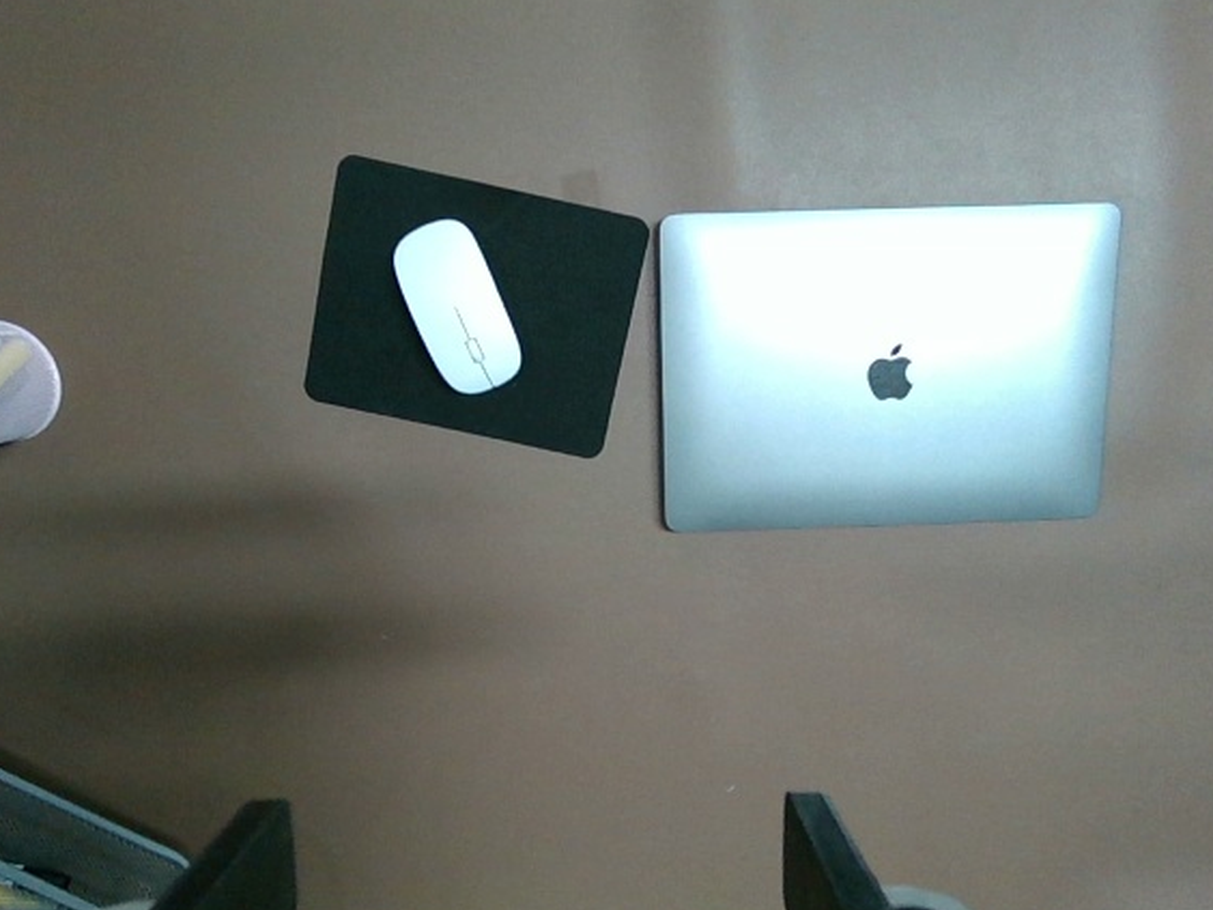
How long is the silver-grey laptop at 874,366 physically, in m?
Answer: 0.300m
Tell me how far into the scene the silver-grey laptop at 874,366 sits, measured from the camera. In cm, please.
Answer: 55.4cm
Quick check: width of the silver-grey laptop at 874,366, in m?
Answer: 0.207m
